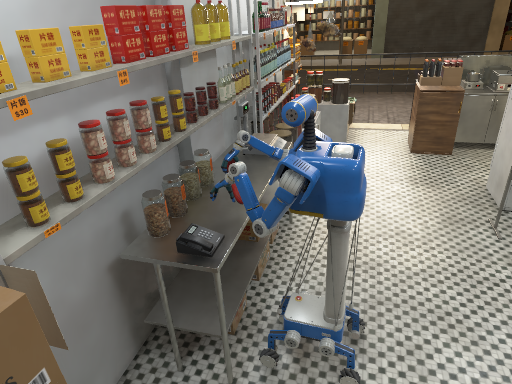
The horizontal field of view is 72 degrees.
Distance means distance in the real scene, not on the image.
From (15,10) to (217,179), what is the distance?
157.5 cm

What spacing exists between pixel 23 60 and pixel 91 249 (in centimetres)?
95.2

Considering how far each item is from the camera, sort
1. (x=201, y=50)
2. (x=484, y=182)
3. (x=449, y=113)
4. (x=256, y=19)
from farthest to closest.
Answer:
1. (x=449, y=113)
2. (x=484, y=182)
3. (x=256, y=19)
4. (x=201, y=50)

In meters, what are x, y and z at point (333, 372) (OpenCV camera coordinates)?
(0.474, 1.105, 2.174)

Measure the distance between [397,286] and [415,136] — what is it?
3.012 metres

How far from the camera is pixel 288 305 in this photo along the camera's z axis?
2230 millimetres

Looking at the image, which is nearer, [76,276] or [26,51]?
[26,51]

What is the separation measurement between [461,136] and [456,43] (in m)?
12.095

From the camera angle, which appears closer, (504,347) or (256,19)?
(504,347)

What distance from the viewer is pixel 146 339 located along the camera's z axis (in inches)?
97.43

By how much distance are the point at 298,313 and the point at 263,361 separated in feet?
1.249

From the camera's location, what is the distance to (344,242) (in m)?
1.824

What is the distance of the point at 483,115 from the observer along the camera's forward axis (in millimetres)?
5007

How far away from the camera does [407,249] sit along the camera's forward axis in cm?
321.6

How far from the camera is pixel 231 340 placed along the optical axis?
242.8 centimetres

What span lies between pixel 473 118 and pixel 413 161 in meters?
1.086

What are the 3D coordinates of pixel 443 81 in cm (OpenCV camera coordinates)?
(262.7, -154.8, 497.7)

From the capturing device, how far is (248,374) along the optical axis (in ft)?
7.195

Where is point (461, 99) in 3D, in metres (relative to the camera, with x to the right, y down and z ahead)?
(2.737, -1.232, 4.731)

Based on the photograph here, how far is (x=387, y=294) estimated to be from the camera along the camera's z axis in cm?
273.2

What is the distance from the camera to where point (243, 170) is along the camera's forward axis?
5.904ft

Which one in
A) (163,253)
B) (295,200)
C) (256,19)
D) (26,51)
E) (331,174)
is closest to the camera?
(26,51)

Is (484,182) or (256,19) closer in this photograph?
(256,19)
